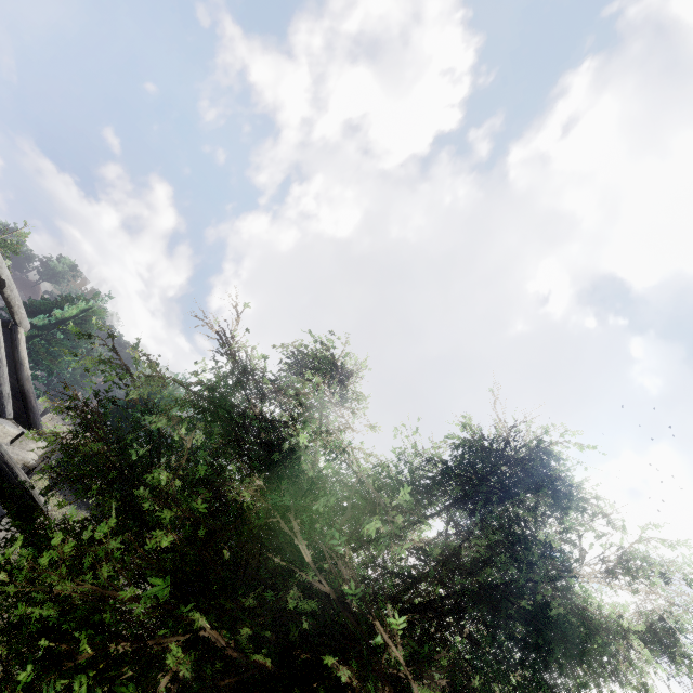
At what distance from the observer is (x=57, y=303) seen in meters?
27.7

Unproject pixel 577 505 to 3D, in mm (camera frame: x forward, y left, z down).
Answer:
(3596, -2399, 1646)

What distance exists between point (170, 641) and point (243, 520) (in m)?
1.18

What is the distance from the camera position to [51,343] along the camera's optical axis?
26.4m

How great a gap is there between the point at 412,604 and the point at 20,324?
17.3 metres

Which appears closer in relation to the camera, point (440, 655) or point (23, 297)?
point (440, 655)

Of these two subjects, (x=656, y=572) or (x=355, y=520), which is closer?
(x=656, y=572)

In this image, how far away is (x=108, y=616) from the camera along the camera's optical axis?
1.19 m

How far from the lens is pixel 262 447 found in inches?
132

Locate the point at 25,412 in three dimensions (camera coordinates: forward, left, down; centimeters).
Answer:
(1289, 1194, 244)

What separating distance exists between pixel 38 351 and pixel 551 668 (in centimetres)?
3378

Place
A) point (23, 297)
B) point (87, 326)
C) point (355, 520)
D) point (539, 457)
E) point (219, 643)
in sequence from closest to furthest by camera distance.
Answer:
1. point (219, 643)
2. point (539, 457)
3. point (355, 520)
4. point (87, 326)
5. point (23, 297)

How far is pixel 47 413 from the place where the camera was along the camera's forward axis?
33688mm

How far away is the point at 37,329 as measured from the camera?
86.4ft

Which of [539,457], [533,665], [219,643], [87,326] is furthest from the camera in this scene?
[87,326]

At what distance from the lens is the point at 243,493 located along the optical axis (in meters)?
2.14

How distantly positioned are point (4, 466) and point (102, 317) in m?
27.8

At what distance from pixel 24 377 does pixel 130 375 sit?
14.4 metres

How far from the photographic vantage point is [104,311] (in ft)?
95.2

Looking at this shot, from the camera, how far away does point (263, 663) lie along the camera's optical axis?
1.07 meters

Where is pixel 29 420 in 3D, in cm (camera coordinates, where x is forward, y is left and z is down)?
(1280, 1170, 274)

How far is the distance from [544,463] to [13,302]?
16.9m

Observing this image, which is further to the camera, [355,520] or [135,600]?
[355,520]
